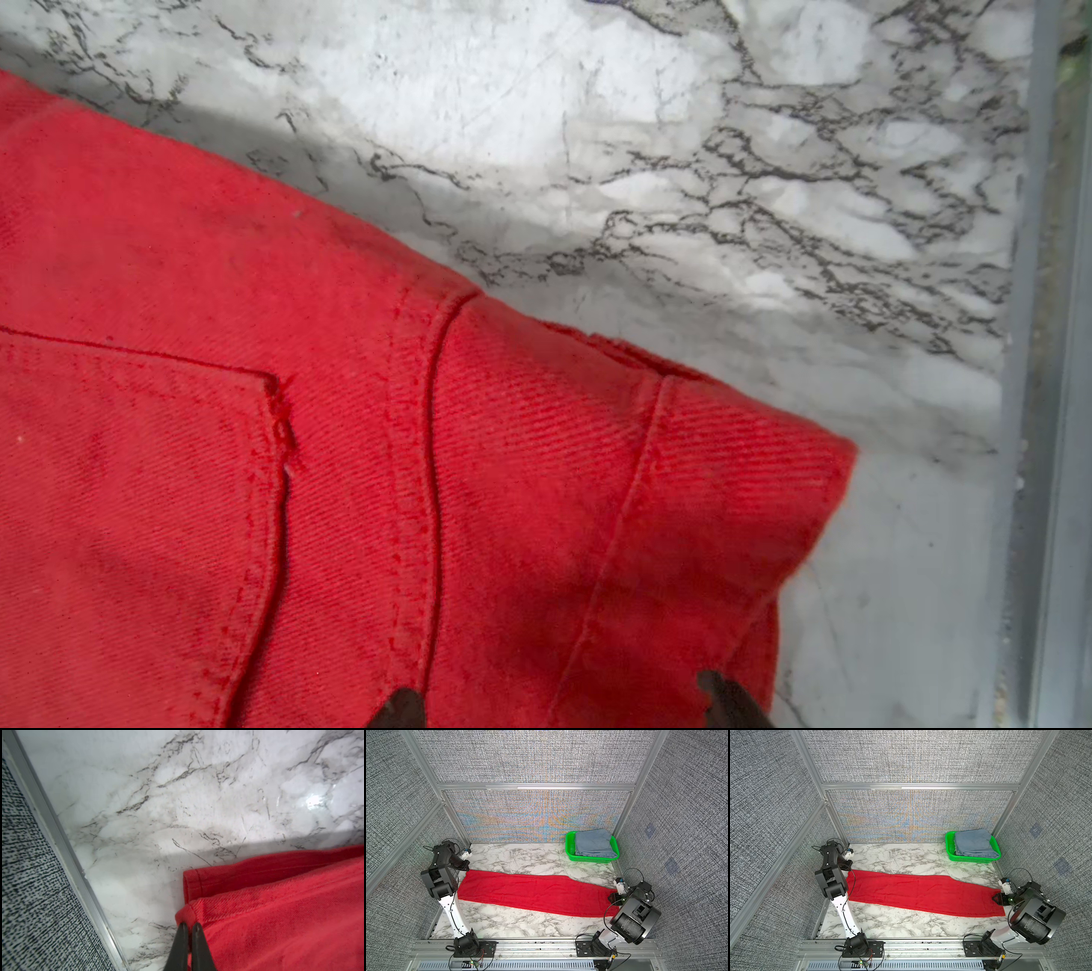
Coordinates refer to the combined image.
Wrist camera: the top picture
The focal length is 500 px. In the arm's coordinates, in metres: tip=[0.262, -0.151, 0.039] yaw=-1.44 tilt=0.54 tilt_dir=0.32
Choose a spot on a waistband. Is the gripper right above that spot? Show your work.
Waistband: pixel (720, 505)
Spot straight below the gripper: (569, 713)
Gap right in the image ≈ 0.027 m
Gap up in the image ≈ 0.040 m
Image right, in the arm's axes = (cos(yaw), sin(yaw)) = (cos(-1.44), sin(-1.44)) = (0.130, -0.991)
Image up, in the arm's axes = (-sin(yaw), cos(yaw)) = (0.991, 0.130)
Move = gap right * image right + gap up * image up = 0.027 * (0.130, -0.991) + 0.040 * (0.991, 0.130) = (0.043, -0.022) m
New position = tip + move = (0.262, -0.151) + (0.043, -0.022) = (0.305, -0.173) m
Distance to move = sqrt(0.043^2 + (-0.022)^2) = 0.048 m
Lined up (within 0.02 m)? 0.048 >= 0.02, so no
